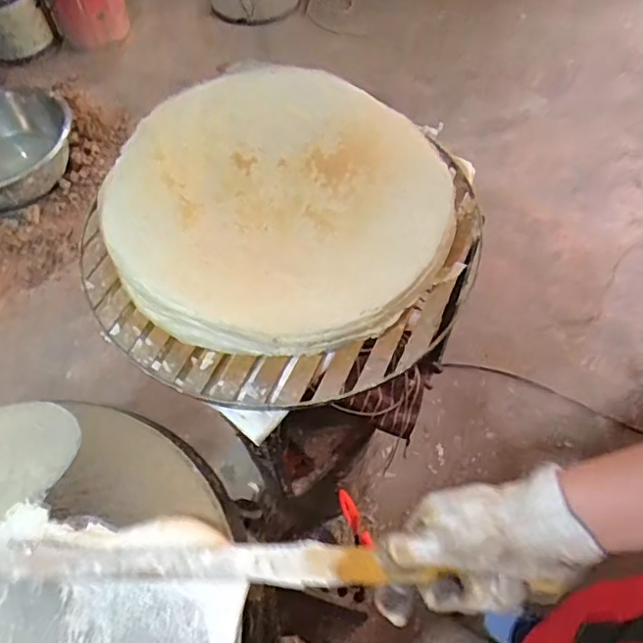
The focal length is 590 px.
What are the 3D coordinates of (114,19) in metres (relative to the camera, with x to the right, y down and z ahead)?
(-0.882, -1.287, 2.525)

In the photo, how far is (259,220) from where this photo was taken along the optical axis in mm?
662

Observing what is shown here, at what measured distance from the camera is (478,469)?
4.527 ft

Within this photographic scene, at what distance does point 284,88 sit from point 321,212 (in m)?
0.198

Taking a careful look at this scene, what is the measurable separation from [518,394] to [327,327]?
1025 mm

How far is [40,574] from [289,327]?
0.297 metres

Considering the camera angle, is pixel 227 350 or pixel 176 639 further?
pixel 227 350

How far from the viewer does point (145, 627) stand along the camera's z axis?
439 millimetres

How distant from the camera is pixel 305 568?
1.471 ft

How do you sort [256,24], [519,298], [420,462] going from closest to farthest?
[420,462] < [519,298] < [256,24]

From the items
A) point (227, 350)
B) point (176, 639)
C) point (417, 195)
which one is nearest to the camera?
point (176, 639)

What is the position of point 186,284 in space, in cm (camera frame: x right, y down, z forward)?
(-13.5, -3.7, 59.5)

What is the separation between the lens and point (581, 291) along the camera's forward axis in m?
1.782

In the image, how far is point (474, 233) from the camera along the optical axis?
0.706 metres

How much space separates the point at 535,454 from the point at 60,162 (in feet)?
5.860

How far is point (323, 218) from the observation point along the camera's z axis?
668mm

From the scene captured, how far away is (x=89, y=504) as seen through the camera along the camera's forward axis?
49.2 cm

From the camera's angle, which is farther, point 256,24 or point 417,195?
point 256,24

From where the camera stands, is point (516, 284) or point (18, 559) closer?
point (18, 559)

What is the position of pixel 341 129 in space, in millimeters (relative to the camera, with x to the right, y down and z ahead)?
(24, -231, 716)

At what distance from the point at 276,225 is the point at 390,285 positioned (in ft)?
0.475

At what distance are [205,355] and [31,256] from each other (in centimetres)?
152.4

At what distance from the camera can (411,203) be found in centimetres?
67.6
